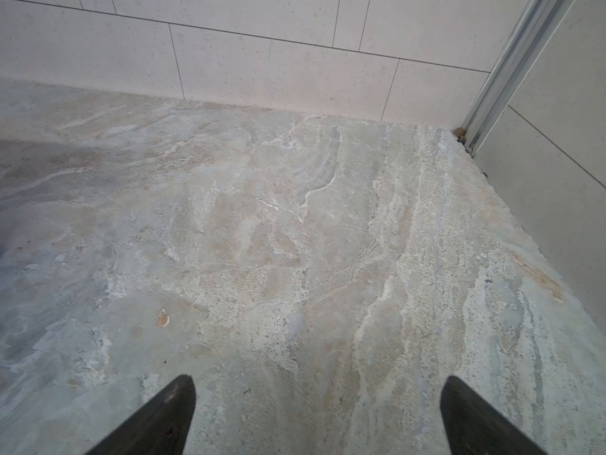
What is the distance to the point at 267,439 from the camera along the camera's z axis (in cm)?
13.3

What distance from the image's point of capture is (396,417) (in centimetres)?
14.4

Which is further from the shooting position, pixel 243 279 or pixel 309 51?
pixel 309 51

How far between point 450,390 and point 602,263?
30.7cm

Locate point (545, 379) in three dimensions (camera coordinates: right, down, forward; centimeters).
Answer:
(16.9, 9.9, 16.4)

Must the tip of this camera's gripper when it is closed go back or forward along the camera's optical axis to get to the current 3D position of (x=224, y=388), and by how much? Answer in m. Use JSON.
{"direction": "forward", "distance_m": 0.056}

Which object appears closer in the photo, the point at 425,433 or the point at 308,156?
the point at 425,433

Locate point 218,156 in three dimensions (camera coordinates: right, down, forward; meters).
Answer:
(-0.095, -0.074, 0.296)

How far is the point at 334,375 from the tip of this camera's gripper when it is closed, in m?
0.07

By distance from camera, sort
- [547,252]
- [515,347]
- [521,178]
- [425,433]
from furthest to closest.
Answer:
1. [521,178]
2. [547,252]
3. [515,347]
4. [425,433]

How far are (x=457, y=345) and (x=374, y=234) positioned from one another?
0.11 m

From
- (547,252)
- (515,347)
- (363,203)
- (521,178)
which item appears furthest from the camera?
(521,178)

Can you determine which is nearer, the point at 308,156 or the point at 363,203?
the point at 363,203

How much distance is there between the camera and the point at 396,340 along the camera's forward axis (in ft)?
0.57

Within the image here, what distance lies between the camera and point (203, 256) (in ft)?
0.68

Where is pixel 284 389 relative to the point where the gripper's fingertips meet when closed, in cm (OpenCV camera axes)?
(-1.4, 3.6, 5.8)

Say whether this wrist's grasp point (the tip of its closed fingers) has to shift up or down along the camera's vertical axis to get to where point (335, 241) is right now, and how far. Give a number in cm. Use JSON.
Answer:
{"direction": "up", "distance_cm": 4.3}

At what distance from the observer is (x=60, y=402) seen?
138mm

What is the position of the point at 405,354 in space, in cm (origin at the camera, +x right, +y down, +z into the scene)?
(7.0, 8.2, 16.8)

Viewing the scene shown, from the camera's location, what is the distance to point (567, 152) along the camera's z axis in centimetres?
29.1

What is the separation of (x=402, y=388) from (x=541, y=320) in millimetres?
139

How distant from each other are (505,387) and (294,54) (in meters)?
0.41

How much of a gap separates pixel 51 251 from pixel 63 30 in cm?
31.3

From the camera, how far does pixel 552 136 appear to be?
31.0 cm

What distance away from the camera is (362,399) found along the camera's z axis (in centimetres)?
14.9

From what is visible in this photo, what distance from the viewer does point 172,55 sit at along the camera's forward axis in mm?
368

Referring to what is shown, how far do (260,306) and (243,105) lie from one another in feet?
1.08
